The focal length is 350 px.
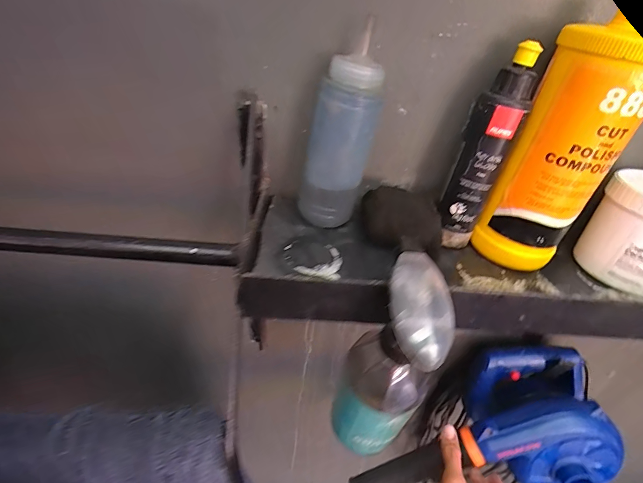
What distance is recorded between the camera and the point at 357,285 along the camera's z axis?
0.27 meters

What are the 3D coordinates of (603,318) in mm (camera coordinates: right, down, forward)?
(234, 64, 294)

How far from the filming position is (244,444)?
0.76m

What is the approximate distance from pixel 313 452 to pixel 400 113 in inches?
30.48

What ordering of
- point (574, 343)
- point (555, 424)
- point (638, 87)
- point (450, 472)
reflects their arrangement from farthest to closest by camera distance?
point (574, 343), point (555, 424), point (450, 472), point (638, 87)

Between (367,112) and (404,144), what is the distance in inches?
3.30

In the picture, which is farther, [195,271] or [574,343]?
[574,343]

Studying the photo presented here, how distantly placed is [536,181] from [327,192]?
7.23 inches

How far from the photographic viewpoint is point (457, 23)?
0.31m

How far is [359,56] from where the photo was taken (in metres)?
0.29

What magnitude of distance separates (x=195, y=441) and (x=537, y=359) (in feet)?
1.52

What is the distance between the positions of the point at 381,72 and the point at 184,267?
37.0 cm

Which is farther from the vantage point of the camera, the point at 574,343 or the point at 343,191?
the point at 574,343

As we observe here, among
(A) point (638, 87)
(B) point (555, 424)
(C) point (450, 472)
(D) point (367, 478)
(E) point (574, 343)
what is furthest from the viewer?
(E) point (574, 343)

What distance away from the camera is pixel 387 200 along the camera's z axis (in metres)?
0.34

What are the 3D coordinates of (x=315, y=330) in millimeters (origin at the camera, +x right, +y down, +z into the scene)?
(-10, 137, 545)

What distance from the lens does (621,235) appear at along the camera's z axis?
338mm

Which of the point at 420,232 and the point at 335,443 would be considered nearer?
the point at 420,232

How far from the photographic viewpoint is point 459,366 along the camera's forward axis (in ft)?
1.90

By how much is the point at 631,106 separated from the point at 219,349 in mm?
631

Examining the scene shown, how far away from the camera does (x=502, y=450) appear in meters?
0.46

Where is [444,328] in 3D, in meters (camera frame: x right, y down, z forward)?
(0.077, 0.054, 0.221)

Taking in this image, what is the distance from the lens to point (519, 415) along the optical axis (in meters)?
0.47
